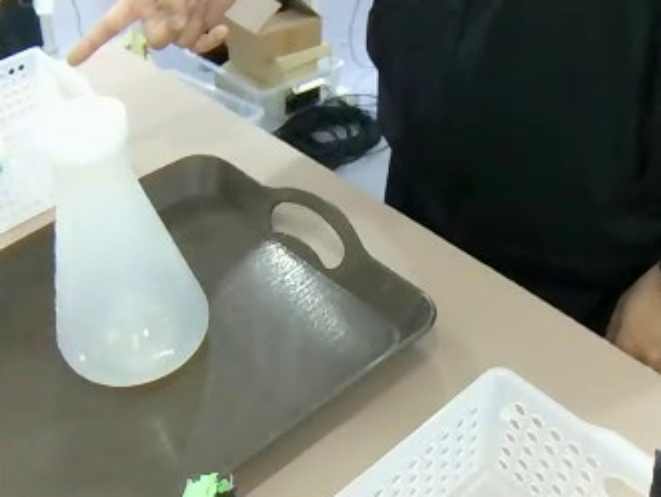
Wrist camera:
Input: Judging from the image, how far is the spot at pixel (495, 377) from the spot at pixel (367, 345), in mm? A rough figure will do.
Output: 138 mm
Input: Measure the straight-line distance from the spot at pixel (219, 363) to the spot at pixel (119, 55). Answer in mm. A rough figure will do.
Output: 565 mm
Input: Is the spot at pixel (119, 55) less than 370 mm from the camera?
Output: no
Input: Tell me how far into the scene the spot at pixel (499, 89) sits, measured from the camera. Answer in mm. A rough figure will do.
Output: 560 mm
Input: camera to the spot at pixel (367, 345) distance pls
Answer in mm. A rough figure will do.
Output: 488 mm
